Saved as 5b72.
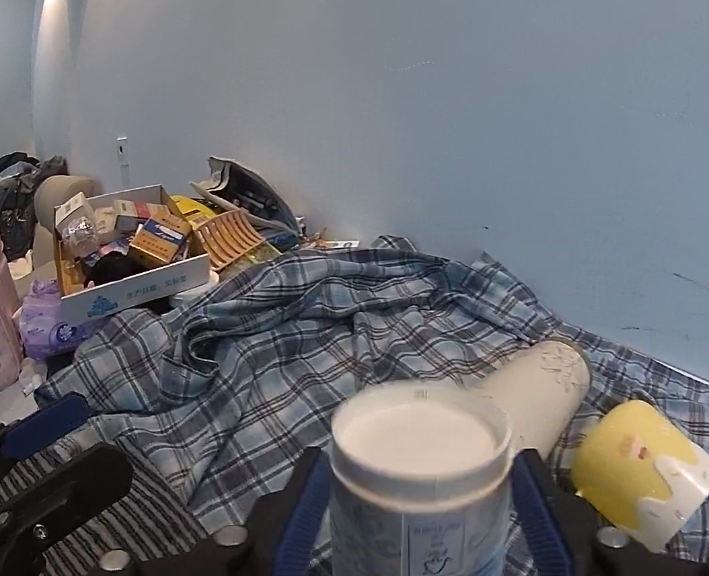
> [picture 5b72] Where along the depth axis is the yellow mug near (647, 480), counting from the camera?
Approximately 7.2 inches.
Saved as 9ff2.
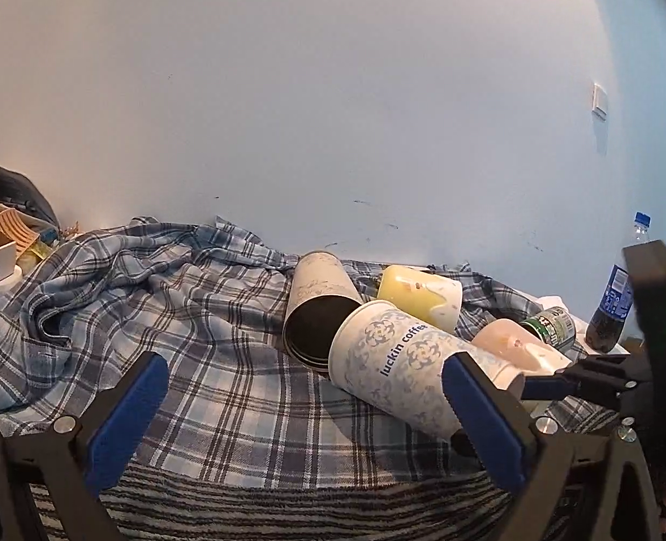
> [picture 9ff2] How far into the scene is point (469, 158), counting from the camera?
Approximately 24.0 inches.
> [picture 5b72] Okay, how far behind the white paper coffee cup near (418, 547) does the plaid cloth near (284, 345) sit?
Approximately 12.0 inches.
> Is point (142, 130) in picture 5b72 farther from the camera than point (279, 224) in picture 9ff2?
Yes.
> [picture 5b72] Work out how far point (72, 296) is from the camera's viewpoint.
Approximately 14.3 inches.
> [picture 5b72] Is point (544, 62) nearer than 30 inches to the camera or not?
Yes.
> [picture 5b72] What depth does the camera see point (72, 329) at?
Approximately 15.4 inches.
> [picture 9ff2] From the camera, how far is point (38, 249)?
Approximately 13.3 inches.
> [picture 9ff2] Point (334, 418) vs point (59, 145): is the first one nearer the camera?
Yes.
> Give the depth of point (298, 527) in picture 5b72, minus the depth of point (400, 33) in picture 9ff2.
-15.6 inches.
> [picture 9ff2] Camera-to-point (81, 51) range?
Approximately 13.7 inches.
